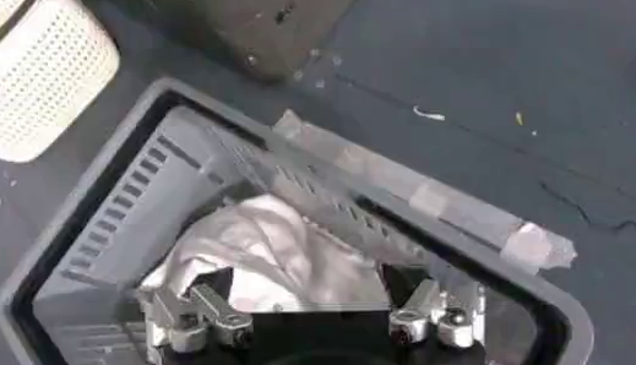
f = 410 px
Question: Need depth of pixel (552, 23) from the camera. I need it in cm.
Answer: That's 55.5 cm.

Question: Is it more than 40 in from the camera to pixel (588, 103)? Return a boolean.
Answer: false

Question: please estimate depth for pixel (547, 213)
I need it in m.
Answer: Somewhere near 0.480 m.

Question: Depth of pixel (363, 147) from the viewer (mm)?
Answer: I'd estimate 582 mm.

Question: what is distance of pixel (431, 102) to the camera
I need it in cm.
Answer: It's 57.8 cm away.

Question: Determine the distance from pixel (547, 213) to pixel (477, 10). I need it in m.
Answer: 0.313 m or so.

